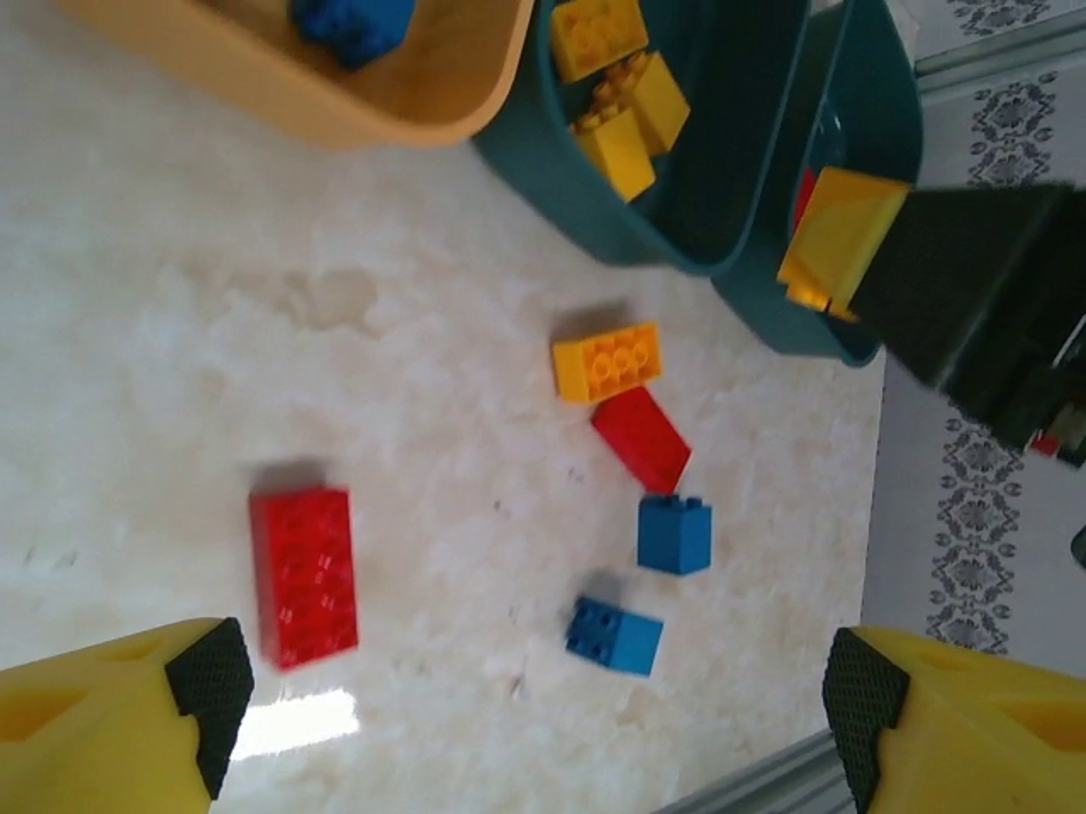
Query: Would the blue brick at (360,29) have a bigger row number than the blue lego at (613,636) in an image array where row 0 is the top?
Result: No.
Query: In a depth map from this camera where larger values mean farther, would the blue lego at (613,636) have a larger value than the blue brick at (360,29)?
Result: Yes.
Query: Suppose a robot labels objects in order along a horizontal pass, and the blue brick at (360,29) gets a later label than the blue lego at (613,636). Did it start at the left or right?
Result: Right.
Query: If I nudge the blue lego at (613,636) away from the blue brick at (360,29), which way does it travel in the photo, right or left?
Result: Right.
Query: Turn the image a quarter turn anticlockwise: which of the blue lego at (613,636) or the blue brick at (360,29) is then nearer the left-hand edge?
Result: The blue brick.
